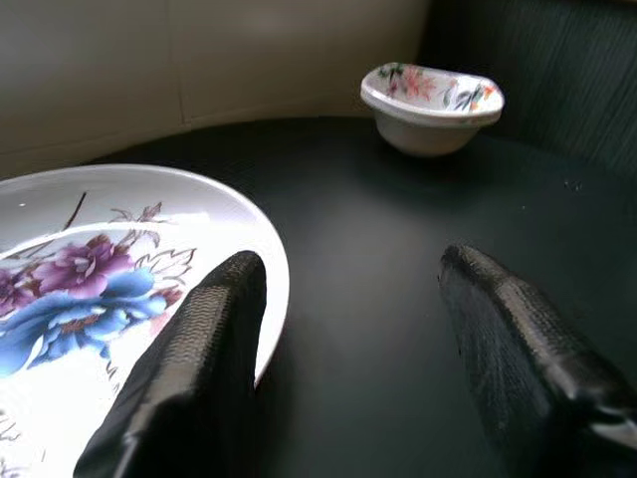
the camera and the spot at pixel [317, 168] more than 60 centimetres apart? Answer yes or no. No
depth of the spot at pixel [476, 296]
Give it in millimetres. 81 millimetres
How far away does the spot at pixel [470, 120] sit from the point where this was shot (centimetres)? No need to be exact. 32 centimetres
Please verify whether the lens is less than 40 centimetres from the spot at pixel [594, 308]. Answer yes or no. Yes
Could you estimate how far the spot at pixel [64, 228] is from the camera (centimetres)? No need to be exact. 23 centimetres
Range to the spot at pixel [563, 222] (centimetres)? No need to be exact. 31 centimetres
